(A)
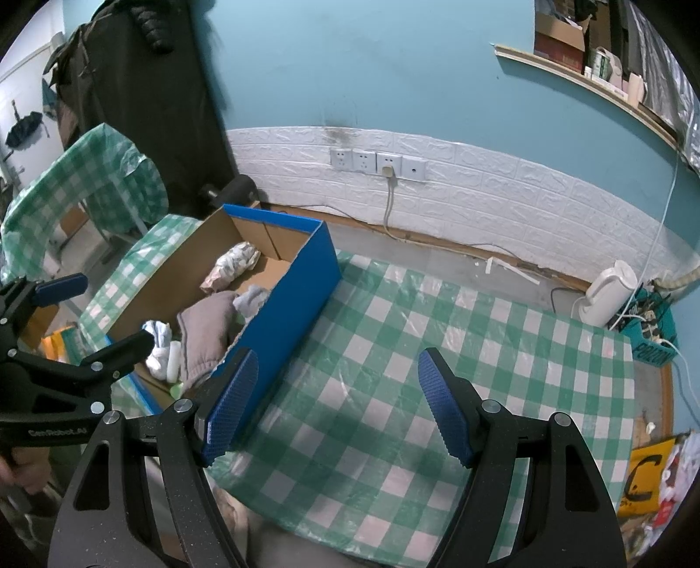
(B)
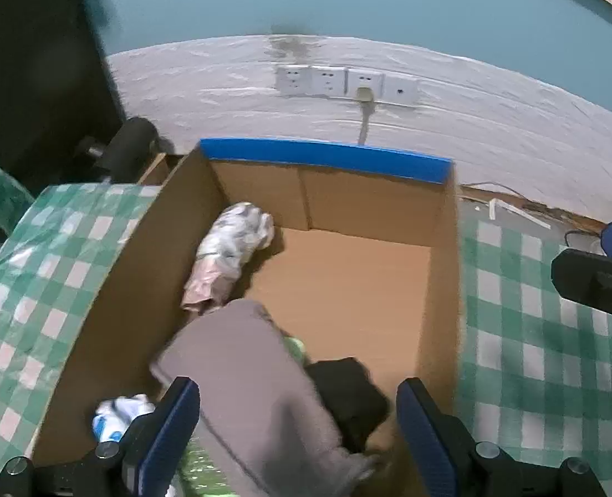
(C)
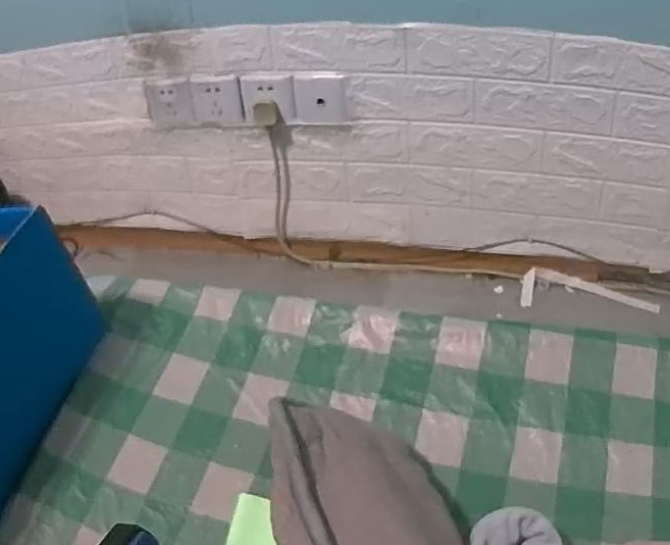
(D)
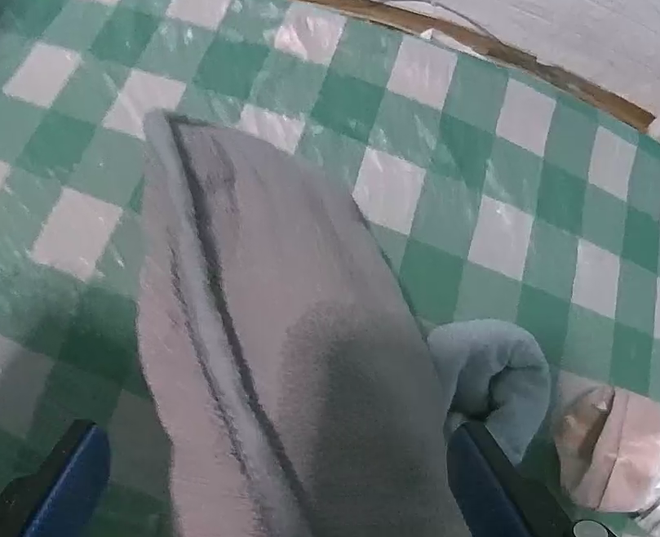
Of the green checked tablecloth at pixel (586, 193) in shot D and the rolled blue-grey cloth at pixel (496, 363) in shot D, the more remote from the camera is the green checked tablecloth.
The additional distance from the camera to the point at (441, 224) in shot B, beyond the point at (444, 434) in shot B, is 18.9 centimeters.
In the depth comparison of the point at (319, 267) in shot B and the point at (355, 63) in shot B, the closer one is the point at (319, 267) in shot B.
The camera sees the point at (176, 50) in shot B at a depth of 72.6 centimeters.
